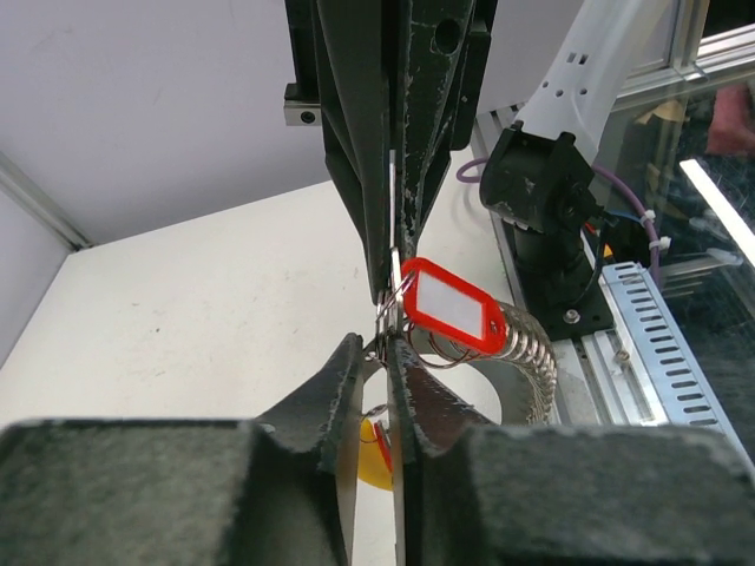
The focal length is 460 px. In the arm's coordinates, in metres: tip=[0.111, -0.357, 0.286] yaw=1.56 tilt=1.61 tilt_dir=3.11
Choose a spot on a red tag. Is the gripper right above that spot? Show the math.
Red tag: pixel (446, 305)
Spot straight below the gripper: (491, 547)
Offset right in the picture ~ 0.024 m (measured parallel to the ground, though from here the point appears left of the landing spot)
Offset up in the picture ~ 0.006 m
Picture right, in the arm's axes = (cos(yaw), sin(yaw)) = (cos(1.56), sin(1.56)) = (0.011, 1.000)
Picture up, in the arm's axes = (-sin(yaw), cos(yaw)) = (-1.000, 0.011)
Move = offset right * picture right + offset up * picture up = 0.024 * (0.011, 1.000) + 0.006 * (-1.000, 0.011) = (-0.006, 0.024) m
Target = tip + move = (0.111, -0.357) + (-0.006, 0.024) = (0.105, -0.333) m
Distance to move = sqrt((-0.006)**2 + 0.024**2) = 0.025 m
Lined up (within 0.02 m)? 0.025 >= 0.02, so no
